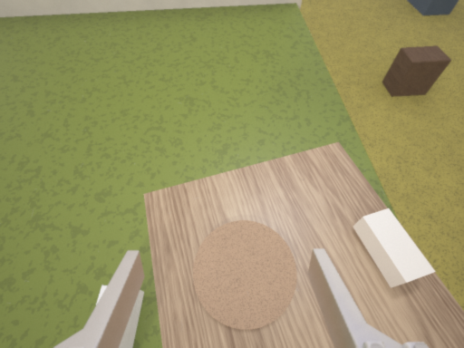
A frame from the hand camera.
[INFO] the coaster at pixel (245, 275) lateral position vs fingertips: Right 17 millimeters
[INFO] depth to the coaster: 231 millimeters
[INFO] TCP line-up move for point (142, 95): Left 131 millimeters, up 40 millimeters
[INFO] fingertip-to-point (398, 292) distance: 190 millimeters
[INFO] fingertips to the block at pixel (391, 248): 173 millimeters
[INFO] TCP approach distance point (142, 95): 309 millimeters
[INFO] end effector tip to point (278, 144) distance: 223 millimeters
